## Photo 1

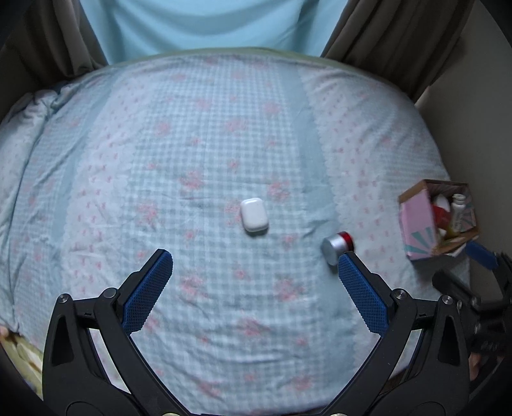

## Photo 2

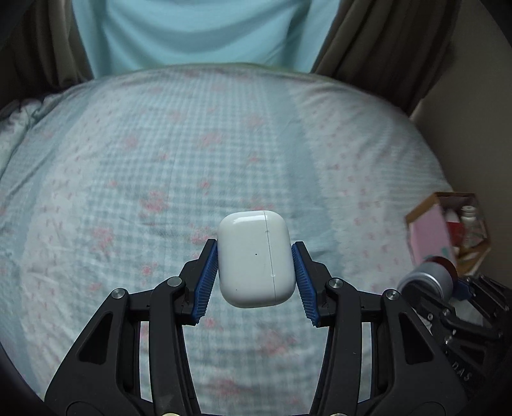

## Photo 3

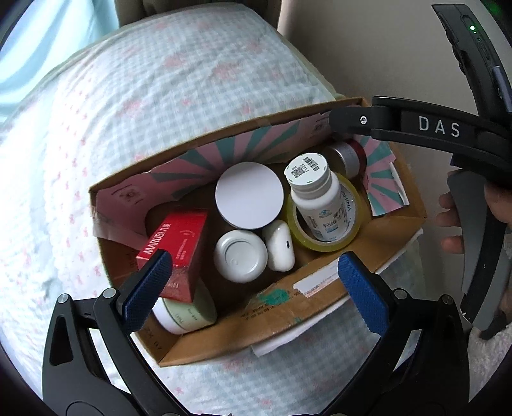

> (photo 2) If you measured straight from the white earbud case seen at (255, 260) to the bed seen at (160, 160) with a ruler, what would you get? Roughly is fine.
29 cm
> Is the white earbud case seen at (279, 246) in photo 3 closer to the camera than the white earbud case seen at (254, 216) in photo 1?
yes
